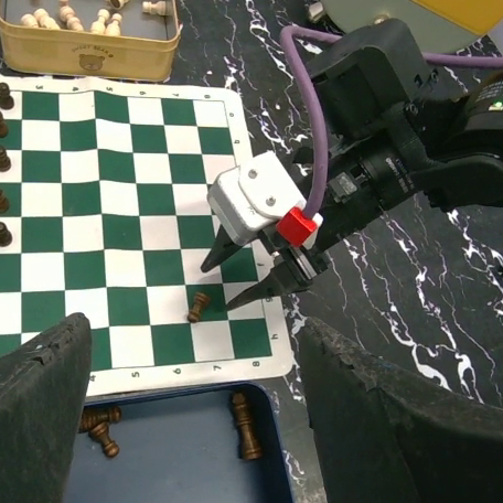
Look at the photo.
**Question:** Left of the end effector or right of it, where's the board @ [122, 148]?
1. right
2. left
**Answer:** 2

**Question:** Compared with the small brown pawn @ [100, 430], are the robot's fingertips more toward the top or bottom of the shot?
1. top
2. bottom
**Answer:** 1

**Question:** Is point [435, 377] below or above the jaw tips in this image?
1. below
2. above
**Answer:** 1

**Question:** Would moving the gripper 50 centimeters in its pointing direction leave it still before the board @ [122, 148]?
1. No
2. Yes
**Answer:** 1

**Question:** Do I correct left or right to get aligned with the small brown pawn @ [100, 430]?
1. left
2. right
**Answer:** 1

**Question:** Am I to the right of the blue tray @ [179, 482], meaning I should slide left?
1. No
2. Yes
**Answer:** 2

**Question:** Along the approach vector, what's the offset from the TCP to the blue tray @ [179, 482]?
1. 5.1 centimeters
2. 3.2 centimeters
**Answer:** 2

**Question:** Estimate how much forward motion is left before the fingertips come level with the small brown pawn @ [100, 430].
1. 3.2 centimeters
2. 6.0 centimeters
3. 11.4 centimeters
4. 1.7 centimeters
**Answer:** 2

